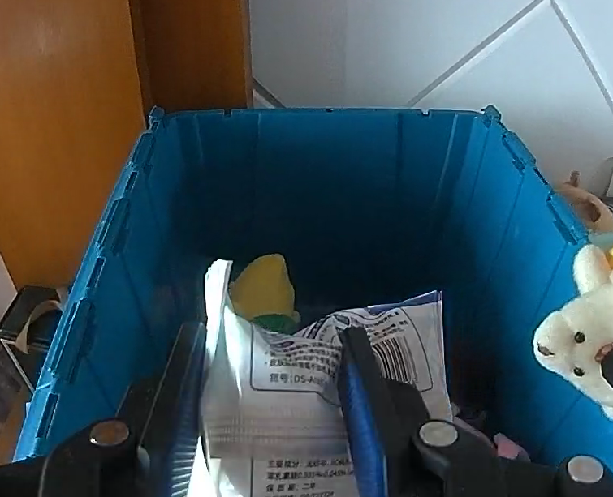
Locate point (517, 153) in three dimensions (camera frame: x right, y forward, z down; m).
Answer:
(0.217, 0.471, -0.093)

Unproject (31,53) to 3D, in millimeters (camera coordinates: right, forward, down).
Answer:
(-318, 483, -225)

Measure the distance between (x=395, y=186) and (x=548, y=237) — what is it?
0.23 m

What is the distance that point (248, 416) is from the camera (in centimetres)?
10.3

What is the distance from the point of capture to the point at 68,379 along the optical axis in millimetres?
264

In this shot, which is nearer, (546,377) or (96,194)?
(546,377)

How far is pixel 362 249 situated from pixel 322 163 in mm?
138

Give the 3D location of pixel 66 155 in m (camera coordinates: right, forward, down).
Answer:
(-0.305, 0.574, -0.116)

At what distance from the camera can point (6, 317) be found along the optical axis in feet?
2.23

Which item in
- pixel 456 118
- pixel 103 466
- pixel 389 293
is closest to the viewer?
pixel 103 466

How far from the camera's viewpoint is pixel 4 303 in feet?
3.20

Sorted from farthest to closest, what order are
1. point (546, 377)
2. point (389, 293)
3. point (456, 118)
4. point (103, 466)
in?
point (389, 293) > point (456, 118) > point (546, 377) > point (103, 466)

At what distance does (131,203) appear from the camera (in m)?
0.40

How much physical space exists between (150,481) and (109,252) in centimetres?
30.6

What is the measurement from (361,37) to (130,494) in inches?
25.87

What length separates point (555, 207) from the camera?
40.2cm

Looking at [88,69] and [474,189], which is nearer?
[88,69]

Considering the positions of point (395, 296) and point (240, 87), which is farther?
point (395, 296)

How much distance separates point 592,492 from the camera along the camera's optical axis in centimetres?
6.0

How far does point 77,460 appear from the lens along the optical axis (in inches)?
2.58

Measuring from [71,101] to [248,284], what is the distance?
0.31m

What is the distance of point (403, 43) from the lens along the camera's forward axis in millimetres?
634

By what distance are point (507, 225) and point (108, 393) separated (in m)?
0.40
